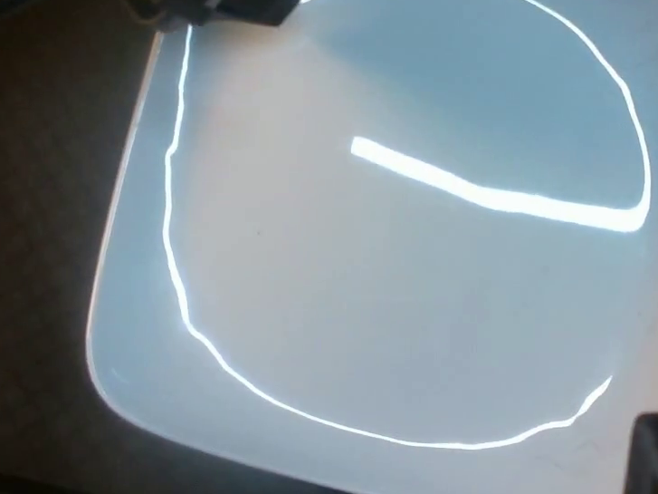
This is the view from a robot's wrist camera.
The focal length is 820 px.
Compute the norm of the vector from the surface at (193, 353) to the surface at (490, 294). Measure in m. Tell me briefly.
approx 0.125 metres
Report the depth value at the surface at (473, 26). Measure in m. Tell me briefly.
Estimated at 0.345 metres.
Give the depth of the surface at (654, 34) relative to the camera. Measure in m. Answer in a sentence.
It's about 0.336 metres away.
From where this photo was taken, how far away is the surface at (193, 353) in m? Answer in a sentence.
That's 0.340 metres.
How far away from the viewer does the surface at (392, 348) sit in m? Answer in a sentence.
It's 0.338 metres away.
